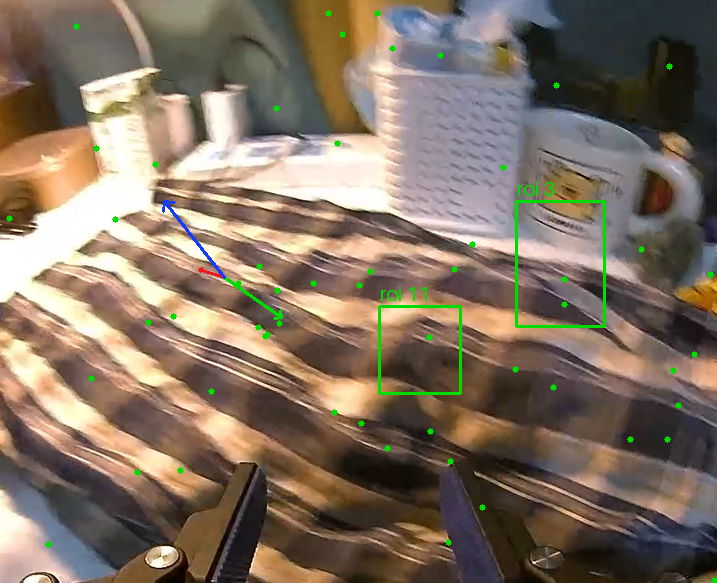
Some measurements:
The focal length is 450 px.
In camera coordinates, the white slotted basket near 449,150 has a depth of 284 mm.
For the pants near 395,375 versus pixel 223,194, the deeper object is pixel 223,194.
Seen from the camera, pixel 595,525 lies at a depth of 111 mm.
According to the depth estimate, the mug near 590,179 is 264 mm from the camera.
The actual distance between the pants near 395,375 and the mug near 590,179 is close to 198 mm.
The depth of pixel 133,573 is 61 mm.
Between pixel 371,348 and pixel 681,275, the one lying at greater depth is pixel 681,275.
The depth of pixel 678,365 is 145 mm.
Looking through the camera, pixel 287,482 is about 146 mm away.
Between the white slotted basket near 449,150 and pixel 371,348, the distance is 159 mm.
